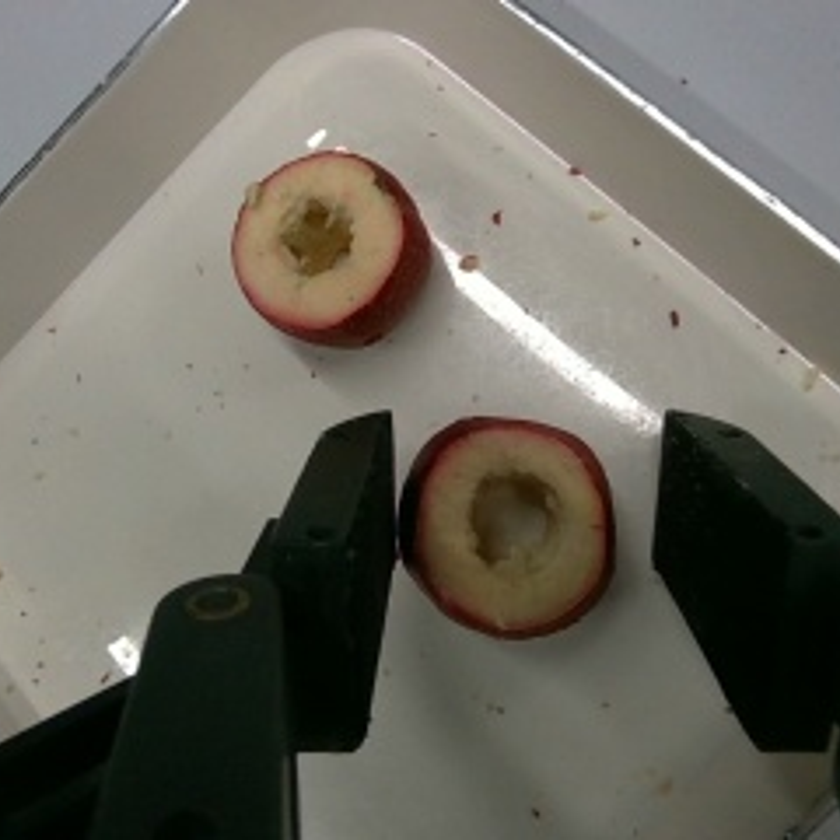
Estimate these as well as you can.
Operator: Width across the fruit slice near (330, 243), please. (in millimetres) Leave out the unit.
Robot: 29
Operator: Which one is closer to the lens, the tray near (57, 435) or the fruit slice near (330, 243), in this image?
Robot: fruit slice
